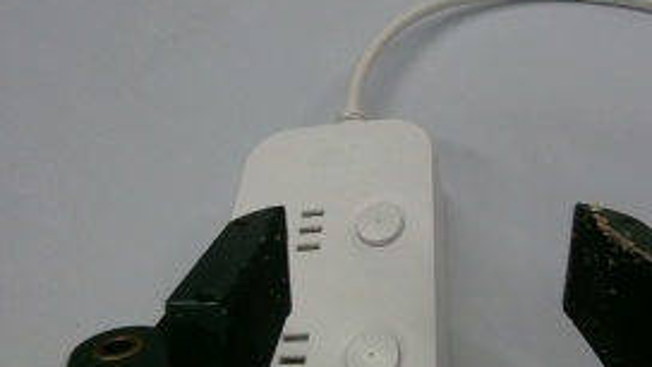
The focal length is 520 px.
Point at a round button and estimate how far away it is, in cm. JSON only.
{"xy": [370, 358], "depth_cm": 13.4}
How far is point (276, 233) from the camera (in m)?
0.094
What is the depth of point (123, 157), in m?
0.249
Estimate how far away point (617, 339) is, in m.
0.086
